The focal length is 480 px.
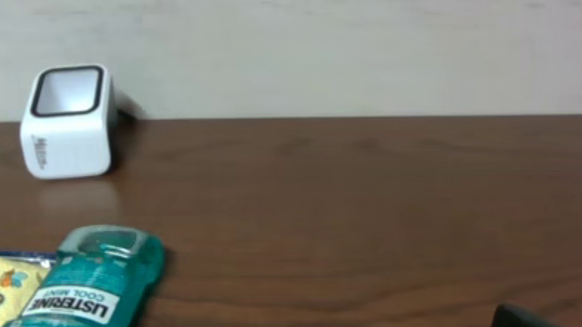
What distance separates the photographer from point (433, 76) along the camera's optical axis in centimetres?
59.1

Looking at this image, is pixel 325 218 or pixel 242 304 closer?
pixel 242 304

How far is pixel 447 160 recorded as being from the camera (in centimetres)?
52.1

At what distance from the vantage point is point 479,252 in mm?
390

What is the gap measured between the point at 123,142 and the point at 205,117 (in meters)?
0.110

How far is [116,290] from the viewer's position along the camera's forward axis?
289 millimetres

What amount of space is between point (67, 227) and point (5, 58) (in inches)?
11.64

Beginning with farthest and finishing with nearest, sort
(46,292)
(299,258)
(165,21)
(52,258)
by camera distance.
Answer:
(165,21) → (299,258) → (52,258) → (46,292)

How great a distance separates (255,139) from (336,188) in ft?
0.449

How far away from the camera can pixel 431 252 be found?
0.389 meters

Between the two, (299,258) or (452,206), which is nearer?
(299,258)

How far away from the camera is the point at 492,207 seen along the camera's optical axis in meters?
0.445

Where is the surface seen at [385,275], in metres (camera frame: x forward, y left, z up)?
(0.363, -0.069, -0.084)

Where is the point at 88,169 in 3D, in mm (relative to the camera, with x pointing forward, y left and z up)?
(474, 209, -6)

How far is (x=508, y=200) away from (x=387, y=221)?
0.117m

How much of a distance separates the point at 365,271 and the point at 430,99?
1.003ft

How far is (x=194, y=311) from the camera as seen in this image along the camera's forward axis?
1.069ft

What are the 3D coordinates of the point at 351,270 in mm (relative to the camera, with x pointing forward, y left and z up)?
(369, -45, -81)

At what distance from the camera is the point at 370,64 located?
0.582 m

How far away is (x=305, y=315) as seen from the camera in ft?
1.069

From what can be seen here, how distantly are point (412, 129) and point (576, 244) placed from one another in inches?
9.15

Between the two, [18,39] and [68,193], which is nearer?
[68,193]

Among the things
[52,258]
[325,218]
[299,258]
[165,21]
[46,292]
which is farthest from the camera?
[165,21]
